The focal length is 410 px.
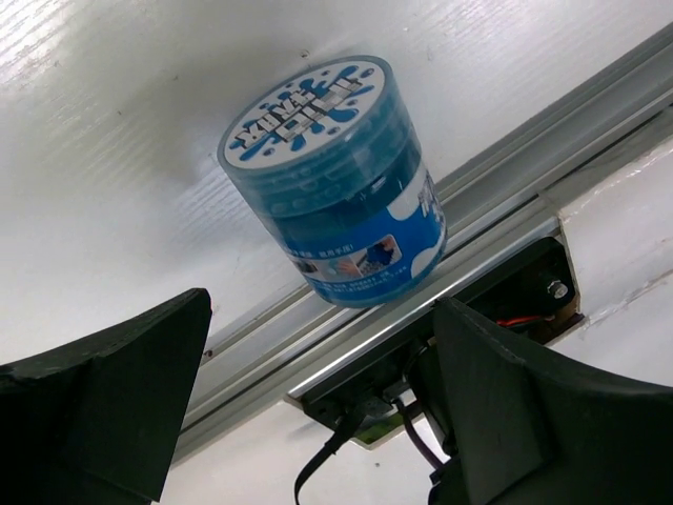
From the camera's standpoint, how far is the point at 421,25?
0.160 m

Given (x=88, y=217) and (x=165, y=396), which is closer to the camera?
(x=165, y=396)

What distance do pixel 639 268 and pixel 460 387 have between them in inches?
10.75

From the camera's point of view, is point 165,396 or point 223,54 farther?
point 223,54

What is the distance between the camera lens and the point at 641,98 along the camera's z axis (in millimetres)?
224

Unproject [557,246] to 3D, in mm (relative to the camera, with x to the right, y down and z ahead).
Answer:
(140, -6, 260)

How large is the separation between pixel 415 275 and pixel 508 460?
0.246 feet

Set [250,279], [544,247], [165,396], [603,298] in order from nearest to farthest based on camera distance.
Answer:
1. [165,396]
2. [250,279]
3. [544,247]
4. [603,298]

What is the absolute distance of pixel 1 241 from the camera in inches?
6.36

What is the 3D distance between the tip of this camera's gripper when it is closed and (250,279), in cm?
7.2

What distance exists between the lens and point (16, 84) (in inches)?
5.25

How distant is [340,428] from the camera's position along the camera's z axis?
28.8 cm

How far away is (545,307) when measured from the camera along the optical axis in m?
0.295

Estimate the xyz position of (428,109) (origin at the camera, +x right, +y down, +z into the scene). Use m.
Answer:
(0.041, -0.065, 0.183)

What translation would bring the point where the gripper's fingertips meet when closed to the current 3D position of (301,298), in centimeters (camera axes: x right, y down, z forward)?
(-1.4, 0.7, 8.7)

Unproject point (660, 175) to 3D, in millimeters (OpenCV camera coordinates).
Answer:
(198, -50, 249)

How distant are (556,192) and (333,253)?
7.08 inches

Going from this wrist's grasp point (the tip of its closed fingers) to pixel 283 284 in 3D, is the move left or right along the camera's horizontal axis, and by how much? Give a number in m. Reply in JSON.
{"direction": "left", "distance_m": 0.022}

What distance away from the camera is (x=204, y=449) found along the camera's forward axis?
0.277 meters

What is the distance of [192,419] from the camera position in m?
0.281

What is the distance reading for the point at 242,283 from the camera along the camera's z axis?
0.211m

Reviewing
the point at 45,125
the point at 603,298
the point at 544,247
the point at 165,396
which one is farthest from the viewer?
the point at 603,298

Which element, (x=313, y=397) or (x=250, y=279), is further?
(x=313, y=397)

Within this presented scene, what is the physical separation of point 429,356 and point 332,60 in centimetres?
17.9

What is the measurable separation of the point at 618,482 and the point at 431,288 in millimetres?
207

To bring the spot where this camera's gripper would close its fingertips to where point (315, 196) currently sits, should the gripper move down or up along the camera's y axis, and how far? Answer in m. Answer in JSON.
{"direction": "up", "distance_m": 0.034}
